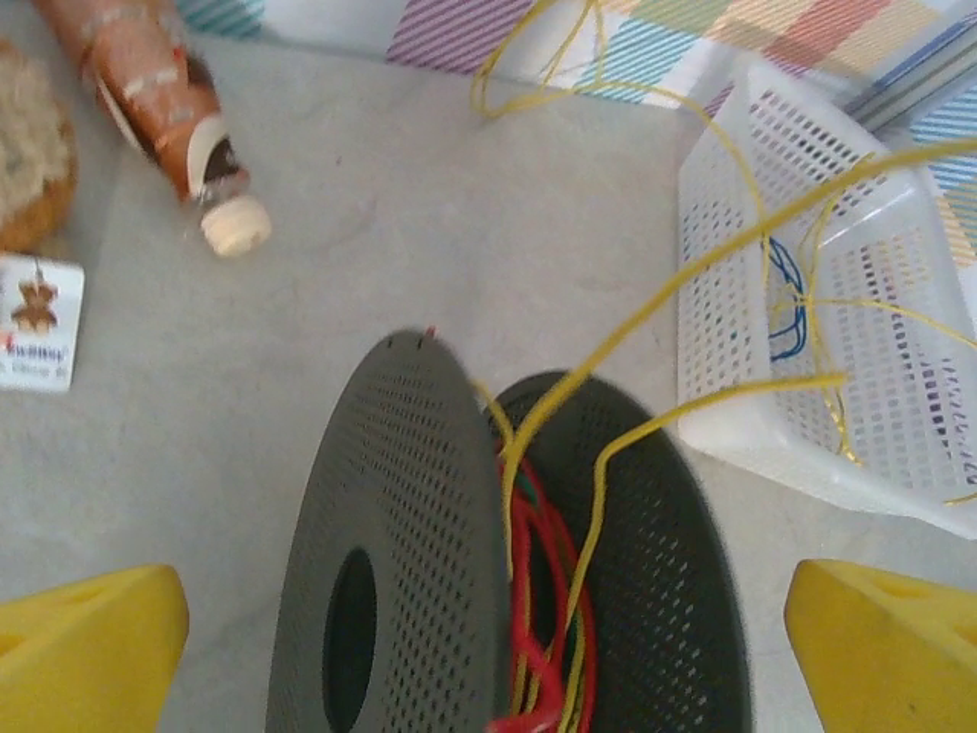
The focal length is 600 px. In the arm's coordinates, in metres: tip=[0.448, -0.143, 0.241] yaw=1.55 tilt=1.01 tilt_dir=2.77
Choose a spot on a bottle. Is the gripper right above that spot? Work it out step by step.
Bottle: at (130, 52)
Spot straight below the gripper: (246, 642)
Gap right in the image ≈ -0.103 m
Gap up in the image ≈ 0.246 m
Image right, in the arm's axes = (cos(yaw), sin(yaw)) = (cos(1.55), sin(1.55)) = (0.021, 1.000)
Image up, in the arm's axes = (-sin(yaw), cos(yaw)) = (-1.000, 0.021)
Move = gap right · image right + gap up · image up = -0.103 · (0.021, 1.000) + 0.246 · (-1.000, 0.021) = (-0.248, -0.098) m
Target = tip + move = (0.448, -0.143) + (-0.248, -0.098) = (0.200, -0.241) m
Distance to move = √((-0.248)² + (-0.098)²) = 0.267 m
Lined up (within 0.02 m)? 0.267 ≥ 0.02, so no
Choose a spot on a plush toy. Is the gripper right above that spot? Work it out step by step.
Plush toy: at (38, 153)
Spot straight below the gripper: (246, 642)
Gap right in the image ≈ -0.116 m
Gap up in the image ≈ 0.167 m
Image right, in the arm's axes = (cos(yaw), sin(yaw)) = (cos(1.55), sin(1.55)) = (0.021, 1.000)
Image up, in the arm's axes = (-sin(yaw), cos(yaw)) = (-1.000, 0.021)
Move = gap right · image right + gap up · image up = -0.116 · (0.021, 1.000) + 0.167 · (-1.000, 0.021) = (-0.169, -0.112) m
Target = tip + move = (0.448, -0.143) + (-0.169, -0.112) = (0.279, -0.255) m
Distance to move = √((-0.169)² + (-0.112)²) = 0.203 m
Lined up (within 0.02 m)? 0.203 ≥ 0.02, so no
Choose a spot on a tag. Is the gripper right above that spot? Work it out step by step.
Tag: at (41, 290)
Spot straight below the gripper: (246, 642)
Gap right in the image ≈ -0.110 m
Gap up in the image ≈ 0.135 m
Image right, in the arm's axes = (cos(yaw), sin(yaw)) = (cos(1.55), sin(1.55)) = (0.021, 1.000)
Image up, in the arm's axes = (-sin(yaw), cos(yaw)) = (-1.000, 0.021)
Move = gap right · image right + gap up · image up = -0.110 · (0.021, 1.000) + 0.135 · (-1.000, 0.021) = (-0.137, -0.107) m
Target = tip + move = (0.448, -0.143) + (-0.137, -0.107) = (0.311, -0.250) m
Distance to move = √((-0.137)² + (-0.107)²) = 0.174 m
Lined up (within 0.02 m)? 0.174 ≥ 0.02, so no
